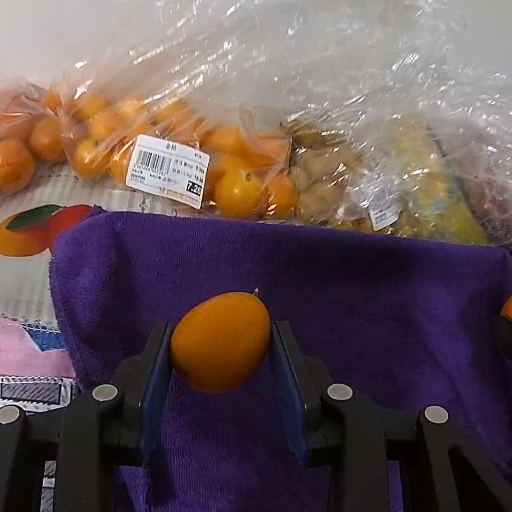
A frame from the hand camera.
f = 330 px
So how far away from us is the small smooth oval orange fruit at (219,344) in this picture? Maybe 10.0 centimetres.
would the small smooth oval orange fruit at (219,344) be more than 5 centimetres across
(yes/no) no
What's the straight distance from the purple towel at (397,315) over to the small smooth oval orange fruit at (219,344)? That's roughly 15.7 centimetres.
